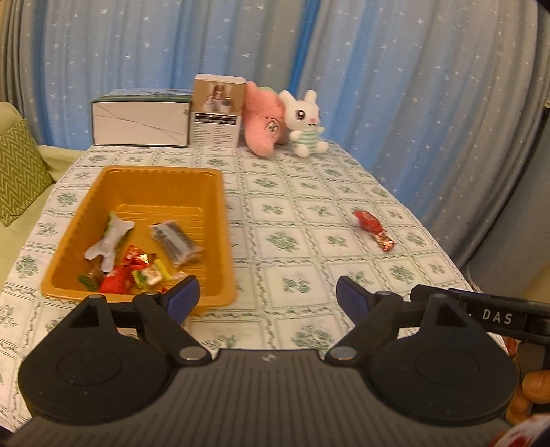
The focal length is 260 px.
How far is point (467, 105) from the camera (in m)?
0.780
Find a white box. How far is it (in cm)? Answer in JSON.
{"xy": [141, 123], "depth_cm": 56.4}
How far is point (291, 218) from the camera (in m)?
0.465
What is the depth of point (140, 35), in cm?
69.0
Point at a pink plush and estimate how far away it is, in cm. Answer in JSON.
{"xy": [264, 123], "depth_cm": 65.9}
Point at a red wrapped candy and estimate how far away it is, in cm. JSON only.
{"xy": [373, 225], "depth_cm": 44.9}
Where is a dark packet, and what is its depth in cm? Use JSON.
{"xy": [177, 242], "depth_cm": 33.2}
